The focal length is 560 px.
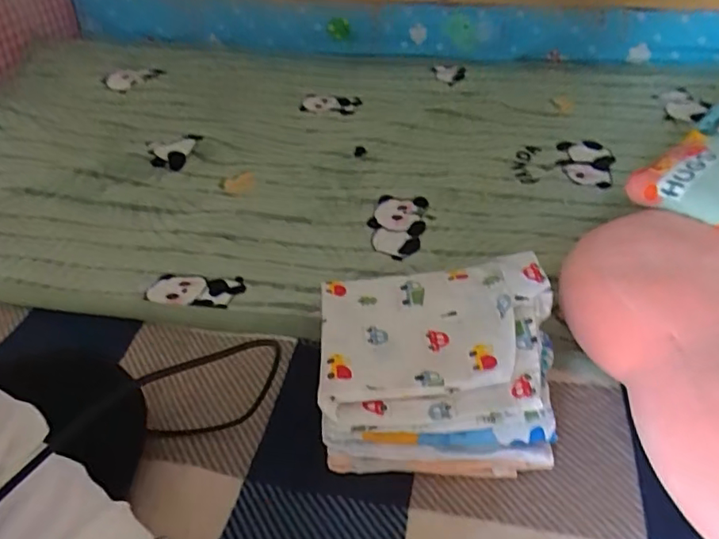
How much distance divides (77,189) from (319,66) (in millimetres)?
583

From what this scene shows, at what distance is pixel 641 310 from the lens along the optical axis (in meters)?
0.505

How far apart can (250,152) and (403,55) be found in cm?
46.6

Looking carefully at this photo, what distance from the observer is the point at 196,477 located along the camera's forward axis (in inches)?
19.29

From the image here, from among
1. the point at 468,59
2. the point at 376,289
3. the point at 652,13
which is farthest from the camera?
the point at 468,59

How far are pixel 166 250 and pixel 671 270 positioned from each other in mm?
589

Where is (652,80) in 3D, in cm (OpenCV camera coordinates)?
(55.5, -35.8, 106.0)

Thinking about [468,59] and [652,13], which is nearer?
[652,13]

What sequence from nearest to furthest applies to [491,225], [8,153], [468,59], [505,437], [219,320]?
[505,437]
[219,320]
[491,225]
[8,153]
[468,59]

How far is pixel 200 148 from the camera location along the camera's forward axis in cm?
92.5

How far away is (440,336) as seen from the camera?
0.506 m

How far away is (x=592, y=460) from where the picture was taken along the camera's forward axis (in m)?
0.490

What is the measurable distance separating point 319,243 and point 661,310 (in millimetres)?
415

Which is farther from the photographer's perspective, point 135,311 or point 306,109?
point 306,109

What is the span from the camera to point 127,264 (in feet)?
2.352

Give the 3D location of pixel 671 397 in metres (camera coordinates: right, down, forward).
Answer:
(0.253, 0.104, 0.454)

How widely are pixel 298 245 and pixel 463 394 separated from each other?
0.359 meters

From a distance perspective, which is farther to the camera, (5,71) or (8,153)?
(5,71)

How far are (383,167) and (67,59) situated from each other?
770 millimetres

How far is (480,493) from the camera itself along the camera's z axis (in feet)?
1.561

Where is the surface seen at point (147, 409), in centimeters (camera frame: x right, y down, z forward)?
(-20.1, 13.3, 53.2)

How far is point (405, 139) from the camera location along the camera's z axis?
949 mm

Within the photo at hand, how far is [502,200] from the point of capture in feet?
2.651
